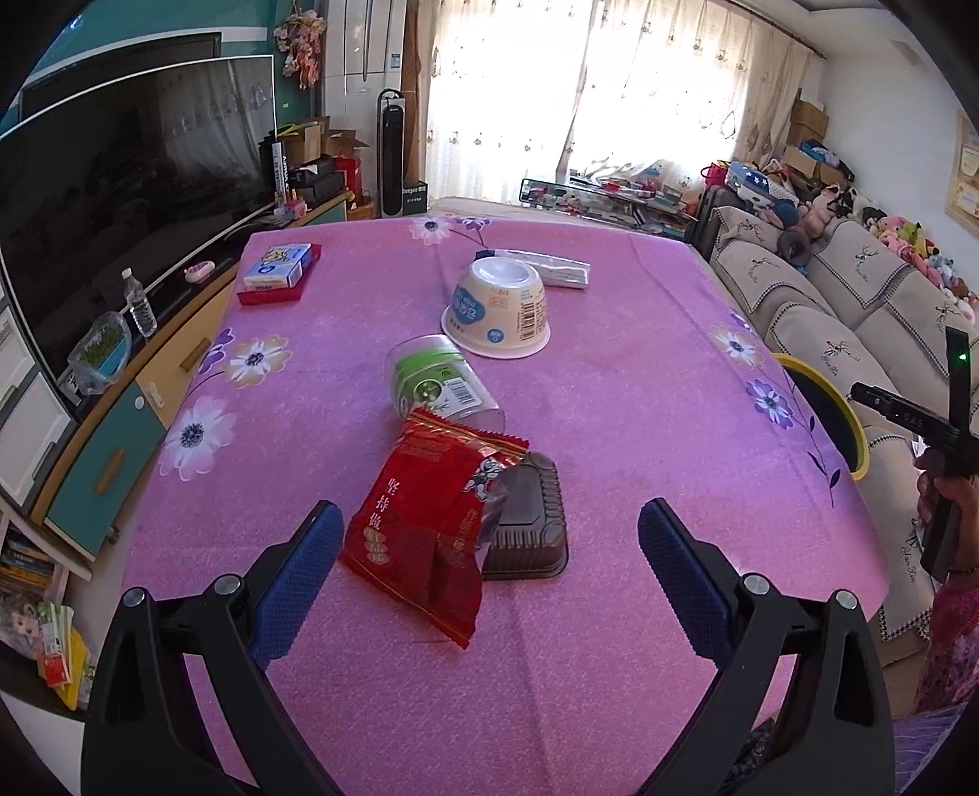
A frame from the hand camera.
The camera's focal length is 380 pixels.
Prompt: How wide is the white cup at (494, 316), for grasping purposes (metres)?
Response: About 0.085 m, judging by the image.

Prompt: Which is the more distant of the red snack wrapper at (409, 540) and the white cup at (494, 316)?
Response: My answer is the white cup.

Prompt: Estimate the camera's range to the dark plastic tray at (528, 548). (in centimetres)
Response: Estimated at 16.1 cm.

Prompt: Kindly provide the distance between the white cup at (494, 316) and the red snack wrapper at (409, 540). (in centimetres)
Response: ~18.4 cm

